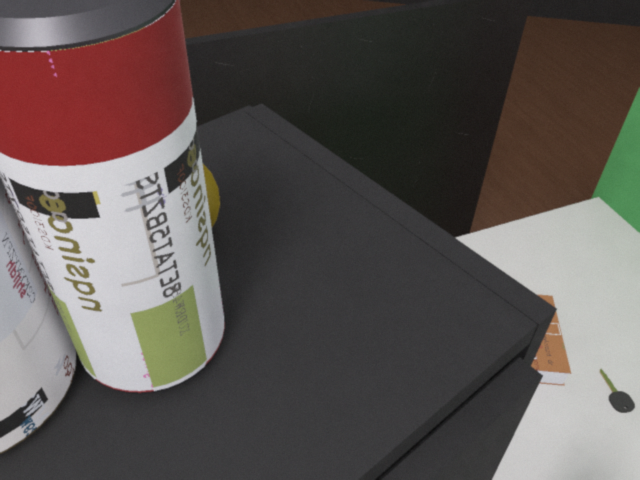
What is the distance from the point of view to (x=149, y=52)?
13.3 cm

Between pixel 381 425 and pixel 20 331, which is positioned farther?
pixel 381 425

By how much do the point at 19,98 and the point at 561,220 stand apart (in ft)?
3.12

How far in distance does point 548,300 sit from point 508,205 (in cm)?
139.6

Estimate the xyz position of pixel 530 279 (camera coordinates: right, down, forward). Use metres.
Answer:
(0.303, 0.057, 0.872)

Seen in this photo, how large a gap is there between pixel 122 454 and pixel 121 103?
0.12m

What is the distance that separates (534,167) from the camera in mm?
2305

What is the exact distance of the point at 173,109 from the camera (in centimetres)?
14.8

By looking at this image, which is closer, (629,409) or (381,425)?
(381,425)

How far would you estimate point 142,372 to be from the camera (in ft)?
0.65

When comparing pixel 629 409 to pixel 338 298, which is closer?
pixel 338 298

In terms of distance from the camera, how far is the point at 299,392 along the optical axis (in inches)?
8.40

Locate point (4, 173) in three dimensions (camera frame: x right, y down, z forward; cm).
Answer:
(-7.8, -1.6, 15.0)

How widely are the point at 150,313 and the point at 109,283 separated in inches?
0.70

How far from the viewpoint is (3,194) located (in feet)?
0.54

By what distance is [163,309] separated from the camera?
0.598 feet

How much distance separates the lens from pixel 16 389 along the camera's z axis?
18.1 centimetres
